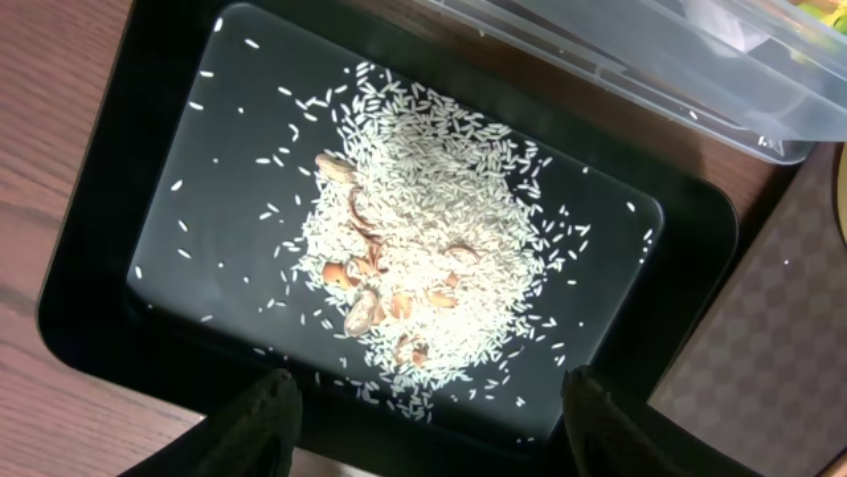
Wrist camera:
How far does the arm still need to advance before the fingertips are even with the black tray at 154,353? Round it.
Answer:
9 centimetres from the fingertips.
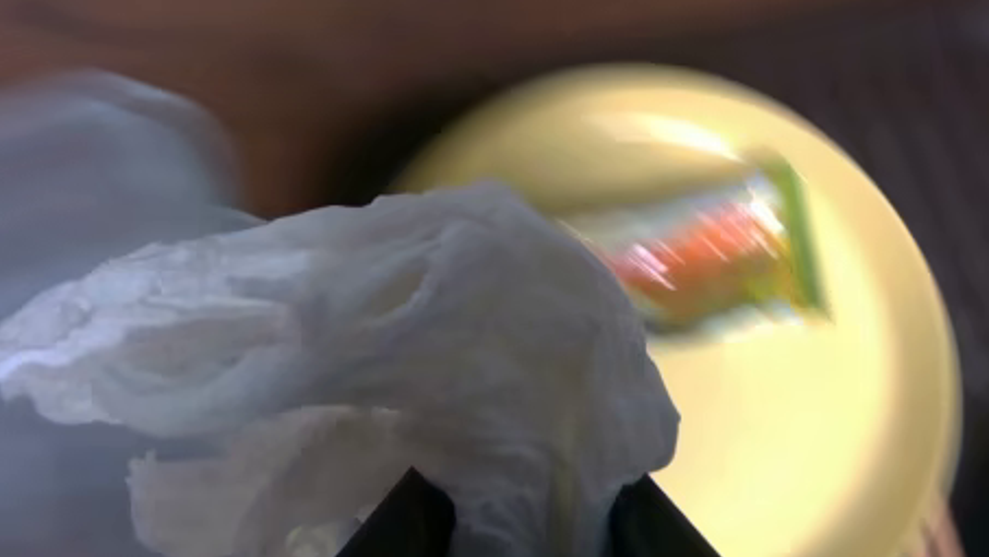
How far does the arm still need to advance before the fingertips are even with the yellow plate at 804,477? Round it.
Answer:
10 centimetres from the fingertips.
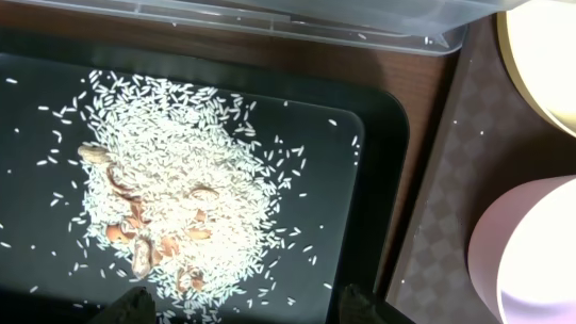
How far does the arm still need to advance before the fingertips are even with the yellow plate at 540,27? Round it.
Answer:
16 centimetres from the fingertips.
